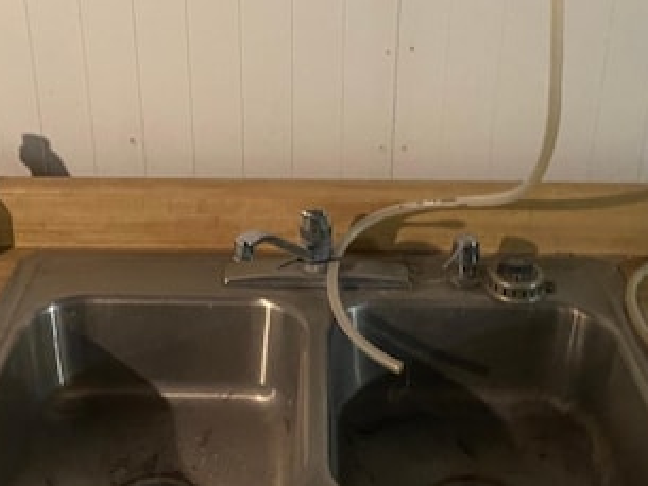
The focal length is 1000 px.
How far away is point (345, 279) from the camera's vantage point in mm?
1150

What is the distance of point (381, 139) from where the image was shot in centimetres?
123

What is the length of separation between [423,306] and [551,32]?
0.33 m

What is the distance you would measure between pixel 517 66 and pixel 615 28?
0.12 metres

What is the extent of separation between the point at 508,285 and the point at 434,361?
0.43ft

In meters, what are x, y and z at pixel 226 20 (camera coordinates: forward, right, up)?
(1.16, -0.12, 0.26)

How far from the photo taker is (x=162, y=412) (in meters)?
1.18

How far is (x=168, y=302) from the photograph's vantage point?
113 cm

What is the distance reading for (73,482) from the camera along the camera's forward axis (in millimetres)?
1098

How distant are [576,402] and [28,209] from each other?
0.68 metres

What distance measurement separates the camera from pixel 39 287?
1.13 metres

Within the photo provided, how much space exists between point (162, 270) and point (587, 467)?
0.52m

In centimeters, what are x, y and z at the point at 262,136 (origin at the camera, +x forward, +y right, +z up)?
(123, -8, 13)

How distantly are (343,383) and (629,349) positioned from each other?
0.30 m

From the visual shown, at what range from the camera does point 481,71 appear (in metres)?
1.19

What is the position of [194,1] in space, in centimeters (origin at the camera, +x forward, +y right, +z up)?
(115, -15, 28)

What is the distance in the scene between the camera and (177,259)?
120 cm

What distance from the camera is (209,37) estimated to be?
46.0 inches
